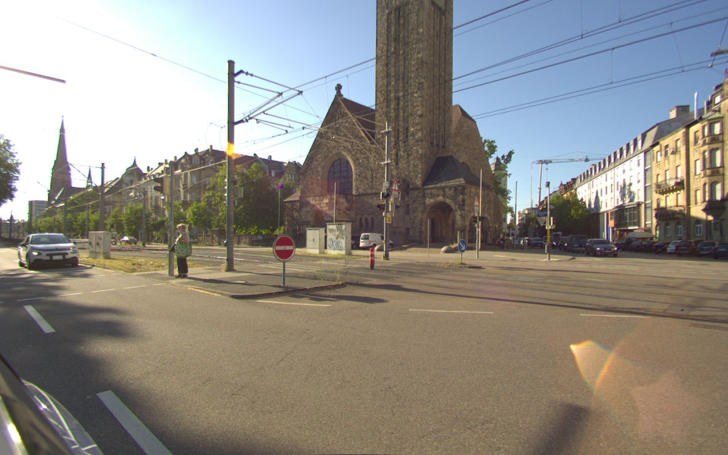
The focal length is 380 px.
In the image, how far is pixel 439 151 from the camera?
152 feet

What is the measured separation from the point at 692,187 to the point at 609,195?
33550 mm

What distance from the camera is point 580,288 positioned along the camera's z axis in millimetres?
9891

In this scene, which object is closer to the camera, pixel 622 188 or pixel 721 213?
pixel 721 213

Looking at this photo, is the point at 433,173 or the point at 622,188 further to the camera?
the point at 622,188

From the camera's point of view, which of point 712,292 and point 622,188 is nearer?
point 712,292

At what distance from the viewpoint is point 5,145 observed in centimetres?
7373

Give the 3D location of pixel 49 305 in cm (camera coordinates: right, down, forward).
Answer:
(-626, 156, 767)

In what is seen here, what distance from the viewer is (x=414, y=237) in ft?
142

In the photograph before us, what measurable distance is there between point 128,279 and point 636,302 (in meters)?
13.5

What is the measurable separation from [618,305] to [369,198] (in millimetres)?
41455

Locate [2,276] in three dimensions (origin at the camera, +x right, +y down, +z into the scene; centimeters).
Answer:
(-1297, 179, 1378)

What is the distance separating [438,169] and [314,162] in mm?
19993

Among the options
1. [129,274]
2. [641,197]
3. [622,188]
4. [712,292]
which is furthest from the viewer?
[622,188]

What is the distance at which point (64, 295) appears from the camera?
8.91 meters

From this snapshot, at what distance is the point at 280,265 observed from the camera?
692 inches

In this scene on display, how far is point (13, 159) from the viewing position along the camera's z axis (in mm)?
74958

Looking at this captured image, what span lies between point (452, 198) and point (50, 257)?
111 ft

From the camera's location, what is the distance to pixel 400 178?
1774 inches

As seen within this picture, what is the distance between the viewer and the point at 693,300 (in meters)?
7.96

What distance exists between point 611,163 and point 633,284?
81.9m

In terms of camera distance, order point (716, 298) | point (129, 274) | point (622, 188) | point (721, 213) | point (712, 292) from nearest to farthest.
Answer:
1. point (716, 298)
2. point (712, 292)
3. point (129, 274)
4. point (721, 213)
5. point (622, 188)

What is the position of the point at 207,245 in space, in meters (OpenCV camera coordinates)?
(-25.78, 3.21, 64.56)
